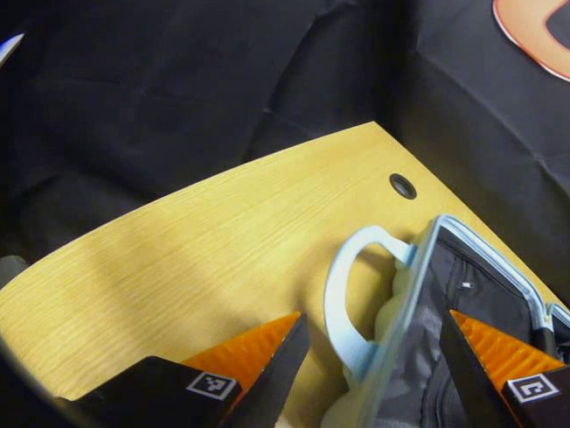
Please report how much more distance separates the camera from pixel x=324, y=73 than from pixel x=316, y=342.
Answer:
25.7 centimeters
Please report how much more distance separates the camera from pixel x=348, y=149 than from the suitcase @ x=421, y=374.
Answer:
21.2 centimeters
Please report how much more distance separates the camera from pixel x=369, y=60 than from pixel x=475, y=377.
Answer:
33.4 centimeters
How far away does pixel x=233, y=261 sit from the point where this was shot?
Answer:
19.6 centimeters
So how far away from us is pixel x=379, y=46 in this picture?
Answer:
37.7 centimeters
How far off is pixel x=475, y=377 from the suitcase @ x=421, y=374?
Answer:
10.5 centimeters
